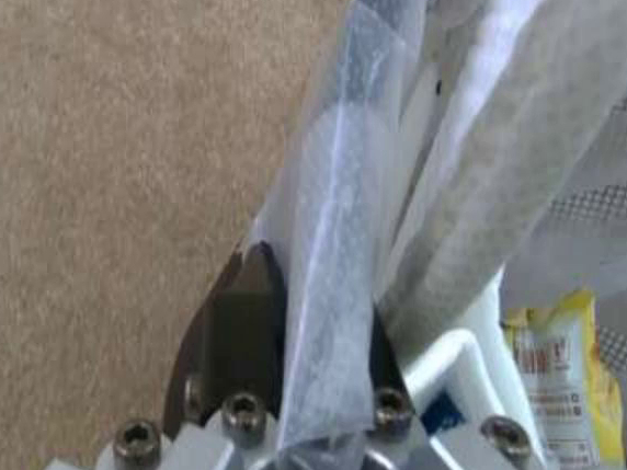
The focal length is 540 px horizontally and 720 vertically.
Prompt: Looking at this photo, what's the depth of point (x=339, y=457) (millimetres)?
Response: 96

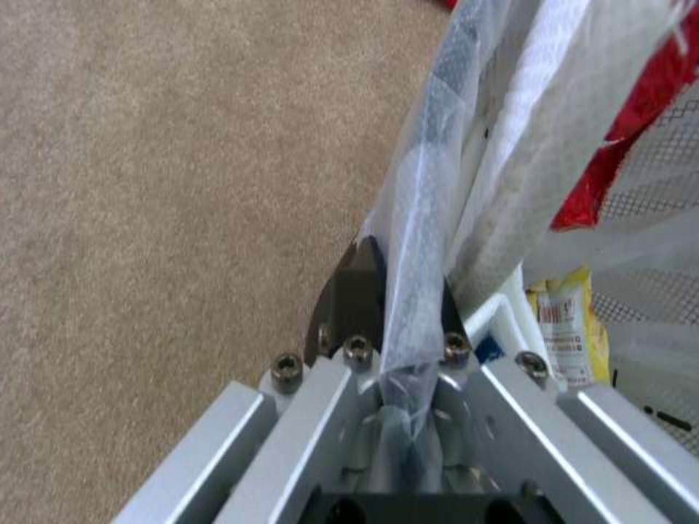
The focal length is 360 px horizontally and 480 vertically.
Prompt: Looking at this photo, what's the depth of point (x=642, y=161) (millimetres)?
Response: 168

